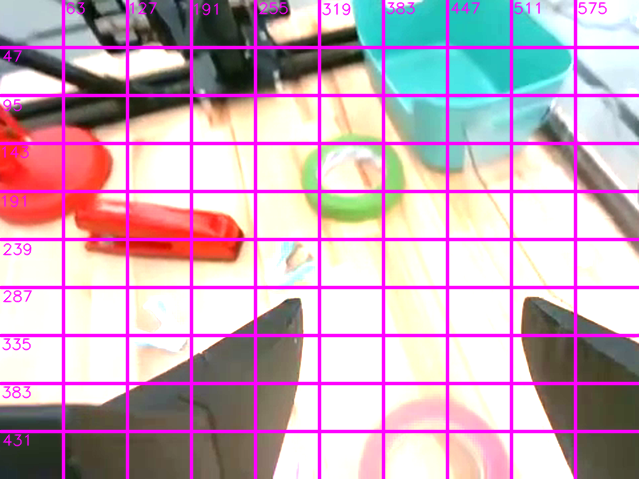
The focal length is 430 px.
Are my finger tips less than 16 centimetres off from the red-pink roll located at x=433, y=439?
No
